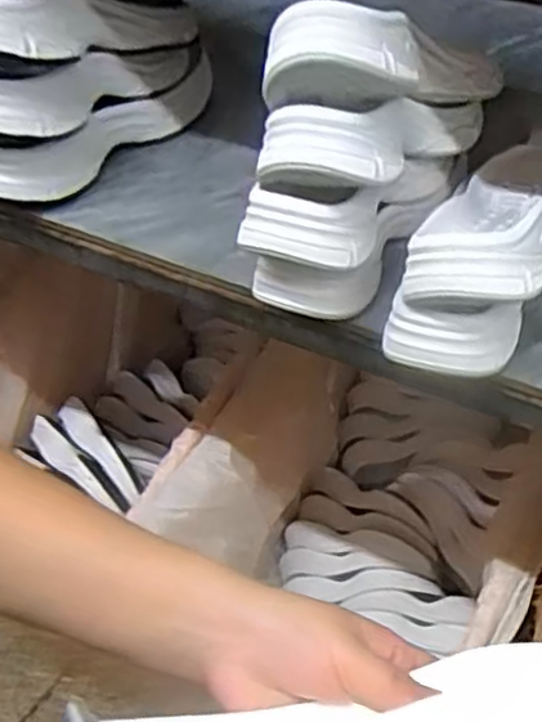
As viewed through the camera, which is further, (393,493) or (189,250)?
(393,493)

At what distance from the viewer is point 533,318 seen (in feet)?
2.027

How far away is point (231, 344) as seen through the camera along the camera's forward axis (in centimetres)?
160.0

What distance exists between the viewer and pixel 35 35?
73.0 centimetres

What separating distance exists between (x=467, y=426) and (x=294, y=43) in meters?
0.945

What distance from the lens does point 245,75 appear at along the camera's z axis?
1.093 m

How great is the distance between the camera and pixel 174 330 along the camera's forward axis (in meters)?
1.722

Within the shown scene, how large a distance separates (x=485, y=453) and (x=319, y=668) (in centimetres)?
105.3

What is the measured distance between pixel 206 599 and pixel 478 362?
26.9 cm

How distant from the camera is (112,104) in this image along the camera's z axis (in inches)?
32.94

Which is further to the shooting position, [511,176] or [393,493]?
[393,493]

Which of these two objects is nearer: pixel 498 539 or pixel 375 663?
pixel 375 663

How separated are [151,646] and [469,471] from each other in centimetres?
103.1

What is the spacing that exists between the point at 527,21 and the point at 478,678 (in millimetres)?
950

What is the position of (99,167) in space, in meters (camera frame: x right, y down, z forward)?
(-0.160, -0.177, 0.844)

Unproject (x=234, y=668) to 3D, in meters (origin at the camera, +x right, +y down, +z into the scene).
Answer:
(-0.017, 0.141, 0.359)

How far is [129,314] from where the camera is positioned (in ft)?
5.606

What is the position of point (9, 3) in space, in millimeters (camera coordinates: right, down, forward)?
(-200, -271, 720)

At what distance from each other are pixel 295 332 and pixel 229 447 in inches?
17.69

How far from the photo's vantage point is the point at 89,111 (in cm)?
81.9

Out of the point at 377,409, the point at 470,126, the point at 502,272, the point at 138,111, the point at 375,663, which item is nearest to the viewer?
the point at 375,663

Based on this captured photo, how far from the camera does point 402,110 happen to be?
1.983 ft

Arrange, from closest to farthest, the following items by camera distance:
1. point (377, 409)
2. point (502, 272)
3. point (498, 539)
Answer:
point (502, 272) < point (498, 539) < point (377, 409)
